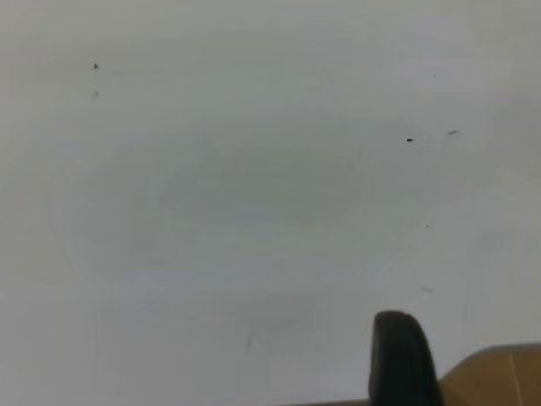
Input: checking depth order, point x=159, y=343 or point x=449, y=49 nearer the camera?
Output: point x=159, y=343
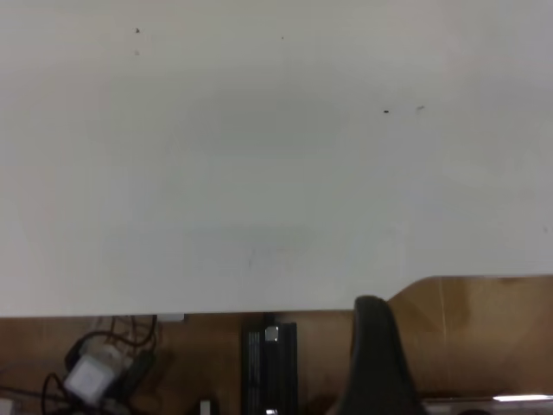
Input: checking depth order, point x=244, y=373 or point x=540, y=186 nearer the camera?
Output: point x=540, y=186
